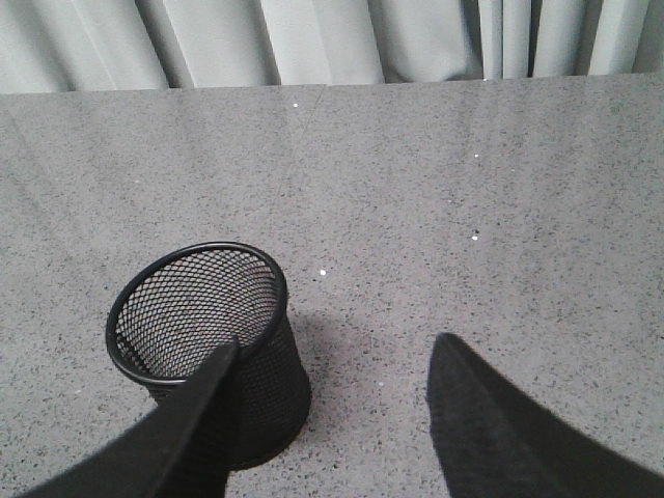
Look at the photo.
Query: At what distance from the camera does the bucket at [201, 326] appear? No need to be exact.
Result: 12 inches
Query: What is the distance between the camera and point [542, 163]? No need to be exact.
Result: 18 inches
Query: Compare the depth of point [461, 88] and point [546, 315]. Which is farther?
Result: point [461, 88]
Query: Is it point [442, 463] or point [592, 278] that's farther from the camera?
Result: point [592, 278]
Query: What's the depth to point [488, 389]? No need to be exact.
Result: 3 inches
